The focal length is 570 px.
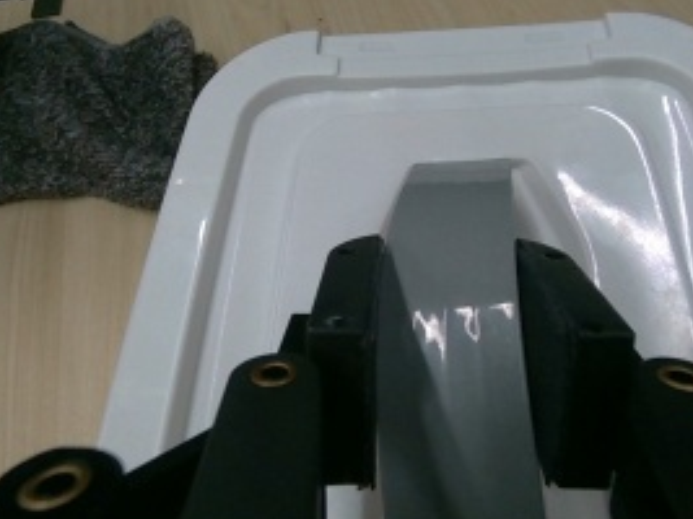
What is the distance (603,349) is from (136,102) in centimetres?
33.1

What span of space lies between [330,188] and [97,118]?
224mm

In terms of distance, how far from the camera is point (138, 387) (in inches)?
4.85

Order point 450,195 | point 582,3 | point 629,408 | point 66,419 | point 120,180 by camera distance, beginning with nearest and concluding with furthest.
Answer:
point 629,408 → point 450,195 → point 66,419 → point 120,180 → point 582,3

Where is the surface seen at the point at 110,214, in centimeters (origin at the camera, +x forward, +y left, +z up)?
(34.0, 13.7, 2.7)

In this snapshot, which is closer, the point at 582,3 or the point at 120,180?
the point at 120,180

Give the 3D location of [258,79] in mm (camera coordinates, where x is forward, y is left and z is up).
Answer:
(183, 28, 58)

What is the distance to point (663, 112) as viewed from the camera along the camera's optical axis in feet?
0.564

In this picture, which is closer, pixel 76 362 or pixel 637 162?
pixel 637 162

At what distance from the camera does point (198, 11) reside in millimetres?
431

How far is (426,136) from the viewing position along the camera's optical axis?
0.582 feet

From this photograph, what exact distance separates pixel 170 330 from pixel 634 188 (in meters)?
0.137

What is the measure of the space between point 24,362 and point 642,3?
45.0 cm

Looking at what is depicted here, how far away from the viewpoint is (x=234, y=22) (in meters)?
0.420

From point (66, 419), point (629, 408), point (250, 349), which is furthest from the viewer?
point (66, 419)

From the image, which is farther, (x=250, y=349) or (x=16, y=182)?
(x=16, y=182)

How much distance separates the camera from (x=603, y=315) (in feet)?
0.243

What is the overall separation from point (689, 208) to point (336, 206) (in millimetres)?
105

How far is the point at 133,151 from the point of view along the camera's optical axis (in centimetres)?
32.7

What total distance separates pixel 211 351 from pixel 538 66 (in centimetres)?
13.3

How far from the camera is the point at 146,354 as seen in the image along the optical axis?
0.429ft

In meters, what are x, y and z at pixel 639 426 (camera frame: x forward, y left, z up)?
(0.061, -0.033, -0.019)

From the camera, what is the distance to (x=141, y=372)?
12.7 cm
